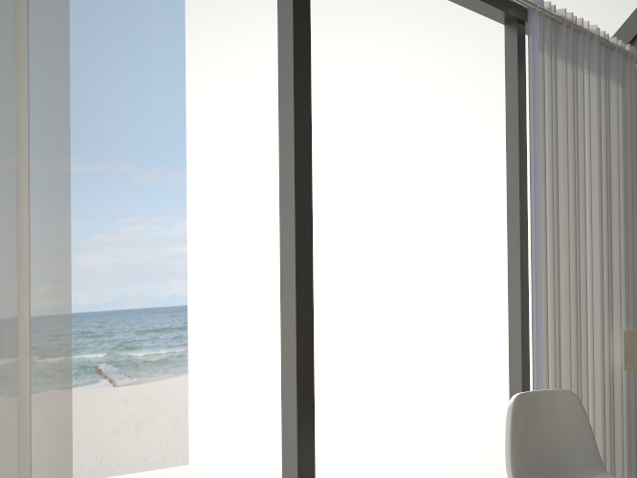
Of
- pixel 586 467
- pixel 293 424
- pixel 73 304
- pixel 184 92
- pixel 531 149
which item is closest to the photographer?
pixel 293 424

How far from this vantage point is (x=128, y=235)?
13.2 m

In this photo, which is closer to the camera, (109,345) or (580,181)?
(580,181)

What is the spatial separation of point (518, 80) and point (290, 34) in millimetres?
1388

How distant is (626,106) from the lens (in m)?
3.99

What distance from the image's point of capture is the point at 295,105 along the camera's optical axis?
228 centimetres

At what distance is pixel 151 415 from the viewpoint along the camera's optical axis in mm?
13302

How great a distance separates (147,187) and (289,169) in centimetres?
1136

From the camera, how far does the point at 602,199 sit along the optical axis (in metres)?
3.68

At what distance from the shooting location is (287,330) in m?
2.28

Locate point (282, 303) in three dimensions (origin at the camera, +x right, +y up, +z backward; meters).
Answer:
(-0.10, -0.17, -2.29)

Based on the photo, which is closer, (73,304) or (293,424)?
(293,424)

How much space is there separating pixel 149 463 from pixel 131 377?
4.59 ft

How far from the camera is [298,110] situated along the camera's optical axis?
7.50ft

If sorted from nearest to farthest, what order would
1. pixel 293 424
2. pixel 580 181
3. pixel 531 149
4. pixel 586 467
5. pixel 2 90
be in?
pixel 2 90 → pixel 293 424 → pixel 586 467 → pixel 531 149 → pixel 580 181

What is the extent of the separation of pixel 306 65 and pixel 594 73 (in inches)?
71.5

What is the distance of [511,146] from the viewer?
336 centimetres

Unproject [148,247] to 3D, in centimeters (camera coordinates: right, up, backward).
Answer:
(-266, -13, -1331)

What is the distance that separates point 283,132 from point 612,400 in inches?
89.7

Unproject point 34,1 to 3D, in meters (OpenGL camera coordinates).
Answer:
(-0.52, 0.44, -1.55)

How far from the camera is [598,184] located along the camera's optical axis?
3629mm

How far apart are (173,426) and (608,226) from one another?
425 inches
